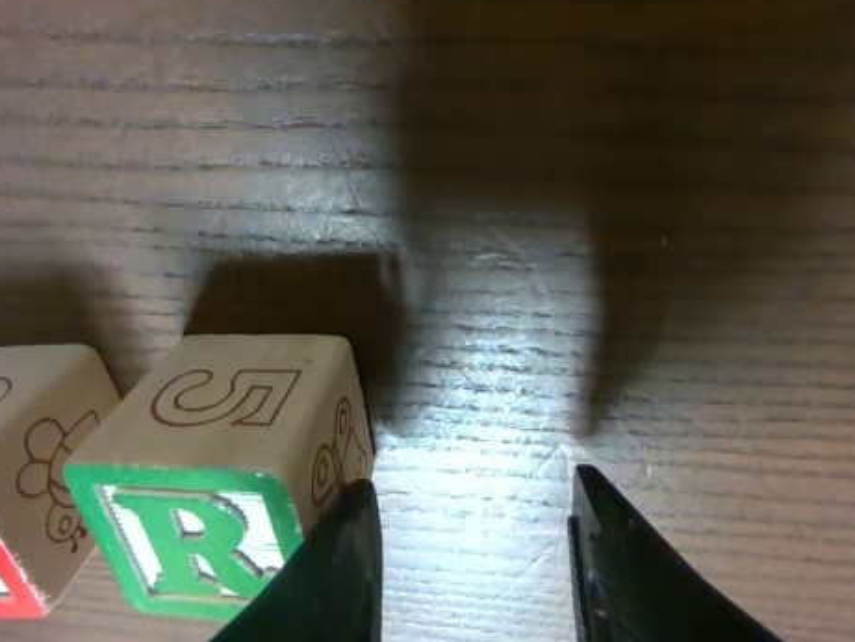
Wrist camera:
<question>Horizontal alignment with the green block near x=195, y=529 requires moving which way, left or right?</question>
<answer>Left, judging by the image.</answer>
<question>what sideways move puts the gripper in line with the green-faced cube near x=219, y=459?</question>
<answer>Roughly 30mm left for the green-faced cube near x=219, y=459.</answer>
